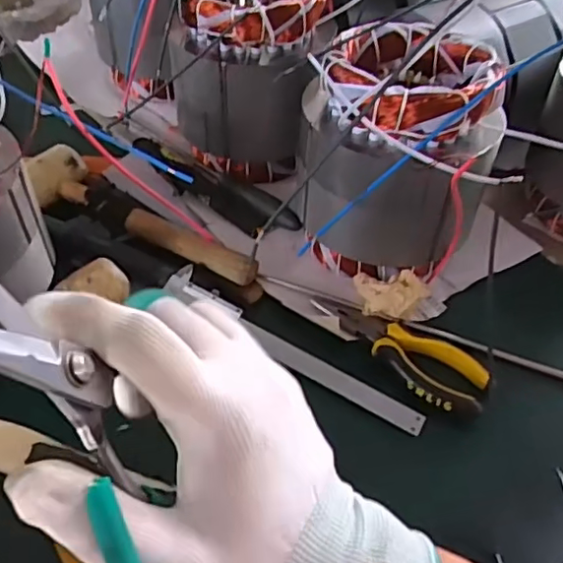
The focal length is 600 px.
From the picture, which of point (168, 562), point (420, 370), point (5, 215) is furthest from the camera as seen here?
point (420, 370)

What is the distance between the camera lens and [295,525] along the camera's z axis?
212 mm

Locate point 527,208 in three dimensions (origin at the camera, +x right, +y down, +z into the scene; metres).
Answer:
(0.248, -0.074, 0.608)

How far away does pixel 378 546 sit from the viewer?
23.3cm

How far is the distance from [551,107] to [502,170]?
93mm

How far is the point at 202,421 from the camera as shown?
0.656 ft

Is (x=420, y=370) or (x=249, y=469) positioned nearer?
(x=249, y=469)

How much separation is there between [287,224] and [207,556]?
15.72 inches

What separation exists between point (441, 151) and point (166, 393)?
1.034 feet

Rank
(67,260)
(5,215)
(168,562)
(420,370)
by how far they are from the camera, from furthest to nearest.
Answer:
(67,260) > (420,370) > (5,215) > (168,562)

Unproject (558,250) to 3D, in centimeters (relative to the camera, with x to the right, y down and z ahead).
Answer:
(27.1, -3.0, 58.9)

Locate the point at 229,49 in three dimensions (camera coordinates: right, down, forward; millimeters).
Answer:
(-46, -204, 531)

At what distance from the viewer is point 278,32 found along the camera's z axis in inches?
20.31

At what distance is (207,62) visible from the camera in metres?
0.53

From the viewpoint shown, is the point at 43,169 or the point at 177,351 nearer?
the point at 177,351

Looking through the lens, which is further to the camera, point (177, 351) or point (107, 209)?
point (107, 209)

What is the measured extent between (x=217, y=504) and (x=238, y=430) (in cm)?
2.5

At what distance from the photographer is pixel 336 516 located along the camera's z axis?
0.23 meters

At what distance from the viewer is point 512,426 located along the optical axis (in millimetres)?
438

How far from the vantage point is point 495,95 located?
0.43 metres

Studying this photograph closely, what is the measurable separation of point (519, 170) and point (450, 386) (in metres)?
0.29

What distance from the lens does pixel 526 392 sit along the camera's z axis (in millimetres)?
446

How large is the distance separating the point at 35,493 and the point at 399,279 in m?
0.36
